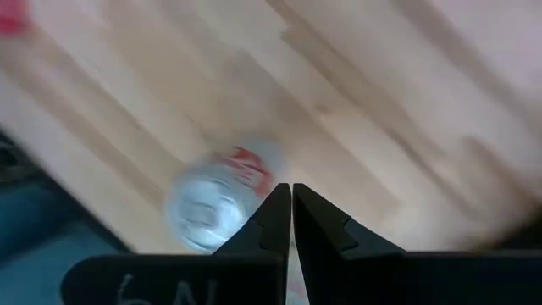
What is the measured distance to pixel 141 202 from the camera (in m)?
0.32

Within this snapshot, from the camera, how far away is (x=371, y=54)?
0.24 m

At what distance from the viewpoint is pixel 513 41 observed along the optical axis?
216 mm

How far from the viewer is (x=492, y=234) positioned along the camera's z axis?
25.8 centimetres

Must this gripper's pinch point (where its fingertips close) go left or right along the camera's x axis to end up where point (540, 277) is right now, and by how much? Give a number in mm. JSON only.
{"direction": "right", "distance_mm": 25}

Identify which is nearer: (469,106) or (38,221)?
(469,106)

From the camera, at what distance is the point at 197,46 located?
0.26 metres

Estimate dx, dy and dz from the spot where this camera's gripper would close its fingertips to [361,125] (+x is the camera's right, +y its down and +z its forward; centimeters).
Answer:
(7.4, -4.1, 14.5)

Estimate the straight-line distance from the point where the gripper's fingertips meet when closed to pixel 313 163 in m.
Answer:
0.17

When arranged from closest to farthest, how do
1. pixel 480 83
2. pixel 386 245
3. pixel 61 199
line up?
pixel 386 245 → pixel 480 83 → pixel 61 199

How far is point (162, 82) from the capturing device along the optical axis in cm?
27.8

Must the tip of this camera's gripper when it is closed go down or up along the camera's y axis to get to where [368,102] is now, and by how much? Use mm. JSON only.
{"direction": "up", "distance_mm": 62}

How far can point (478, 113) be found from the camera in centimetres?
23.4

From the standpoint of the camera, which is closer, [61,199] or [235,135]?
[235,135]

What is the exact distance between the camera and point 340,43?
9.45 inches

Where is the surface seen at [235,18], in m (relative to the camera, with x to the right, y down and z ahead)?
(-0.031, -0.120, 0.250)

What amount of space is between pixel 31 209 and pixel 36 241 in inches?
1.71

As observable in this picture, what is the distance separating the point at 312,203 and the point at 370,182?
201 millimetres

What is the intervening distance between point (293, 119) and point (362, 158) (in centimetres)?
7.5

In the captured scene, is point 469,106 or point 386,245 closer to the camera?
point 386,245

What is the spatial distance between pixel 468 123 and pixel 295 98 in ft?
0.50

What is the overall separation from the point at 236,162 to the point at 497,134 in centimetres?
22.6

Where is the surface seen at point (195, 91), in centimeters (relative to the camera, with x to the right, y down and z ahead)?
(-7.4, -5.9, 27.4)

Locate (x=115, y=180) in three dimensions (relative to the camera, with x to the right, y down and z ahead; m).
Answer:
(-0.179, 0.035, 0.319)

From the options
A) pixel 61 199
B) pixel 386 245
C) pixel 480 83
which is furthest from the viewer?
pixel 61 199

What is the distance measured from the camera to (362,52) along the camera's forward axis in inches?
9.39

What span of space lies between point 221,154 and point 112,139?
0.422 feet
